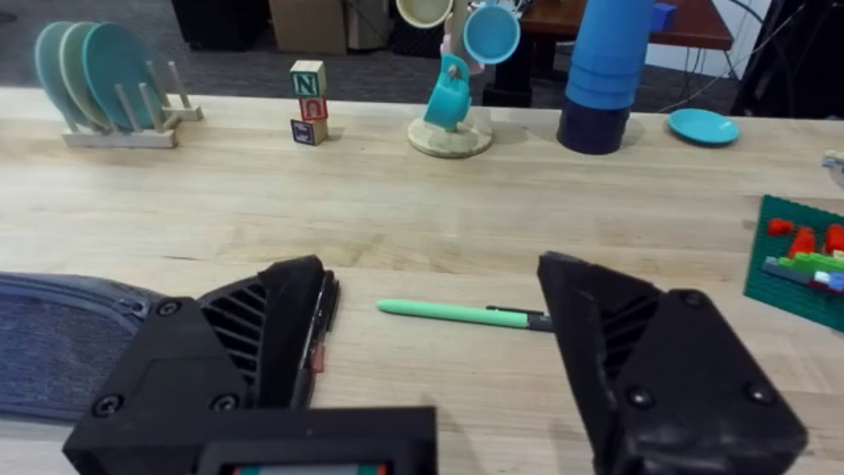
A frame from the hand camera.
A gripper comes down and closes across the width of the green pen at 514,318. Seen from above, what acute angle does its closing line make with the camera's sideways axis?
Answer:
82°
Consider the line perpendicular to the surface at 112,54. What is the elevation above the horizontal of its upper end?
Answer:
12°
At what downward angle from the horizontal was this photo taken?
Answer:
41°
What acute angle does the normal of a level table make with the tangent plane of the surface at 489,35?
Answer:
6°
